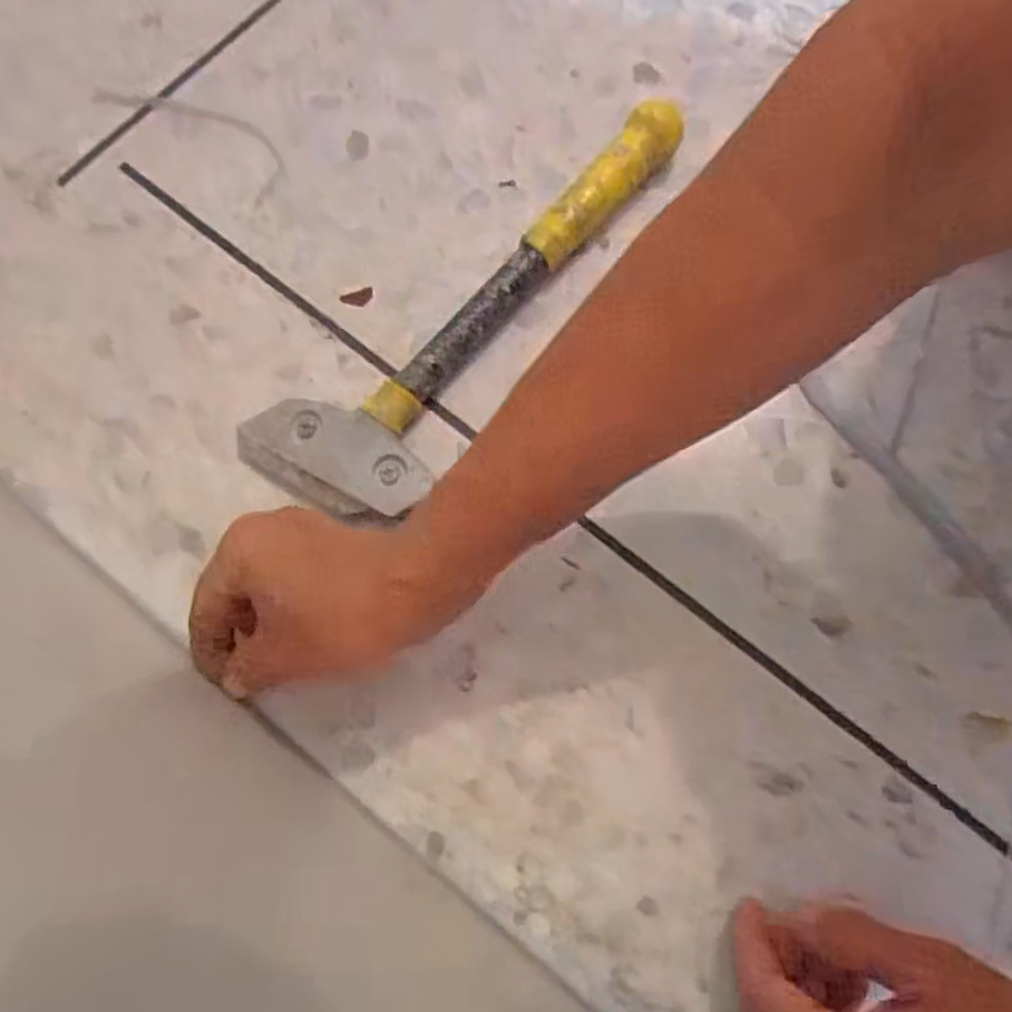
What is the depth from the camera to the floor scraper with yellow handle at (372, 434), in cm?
41.6
